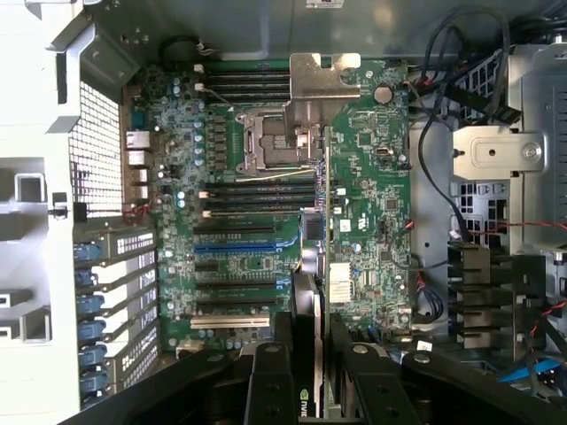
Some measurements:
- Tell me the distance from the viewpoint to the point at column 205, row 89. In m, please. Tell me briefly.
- I'd say 0.376 m.
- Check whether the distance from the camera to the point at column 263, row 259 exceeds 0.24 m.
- yes
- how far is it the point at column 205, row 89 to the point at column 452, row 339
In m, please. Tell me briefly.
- I'd say 0.362 m.
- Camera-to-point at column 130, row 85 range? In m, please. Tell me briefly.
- Roughly 0.365 m from the viewpoint.
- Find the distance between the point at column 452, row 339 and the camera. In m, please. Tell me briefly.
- Close to 0.345 m.
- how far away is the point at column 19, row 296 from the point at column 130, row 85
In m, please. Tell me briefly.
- My estimate is 0.267 m.
